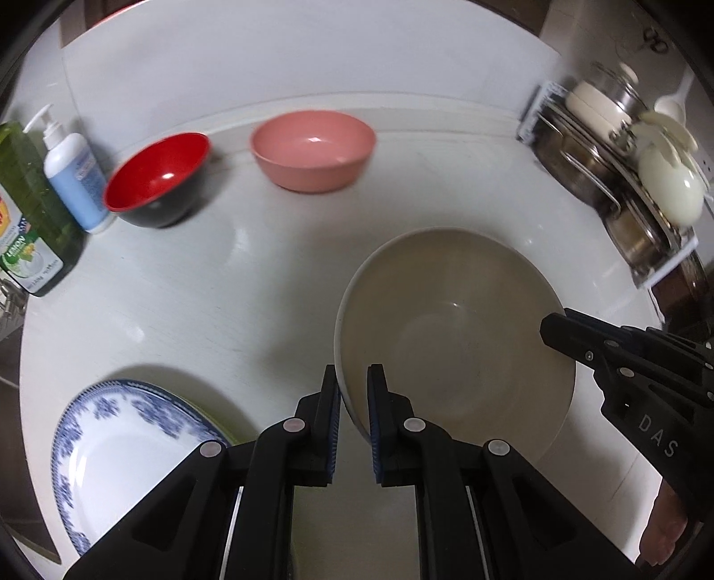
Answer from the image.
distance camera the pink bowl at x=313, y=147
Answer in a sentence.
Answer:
The estimated depth of the pink bowl at x=313, y=147 from the camera is 259 mm.
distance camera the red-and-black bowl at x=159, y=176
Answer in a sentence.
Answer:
The estimated depth of the red-and-black bowl at x=159, y=176 from the camera is 210 mm.
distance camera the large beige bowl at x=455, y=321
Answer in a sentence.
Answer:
The estimated depth of the large beige bowl at x=455, y=321 from the camera is 151 mm.
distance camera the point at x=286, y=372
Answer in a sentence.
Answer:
The estimated depth of the point at x=286, y=372 from the camera is 172 mm.
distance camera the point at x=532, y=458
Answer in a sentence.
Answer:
The estimated depth of the point at x=532, y=458 from the camera is 91 mm.
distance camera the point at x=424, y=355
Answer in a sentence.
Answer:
The estimated depth of the point at x=424, y=355 from the camera is 146 mm.
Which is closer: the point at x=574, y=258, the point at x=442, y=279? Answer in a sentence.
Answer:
Weighing the point at x=574, y=258 against the point at x=442, y=279 for camera distance, the nearer is the point at x=442, y=279.
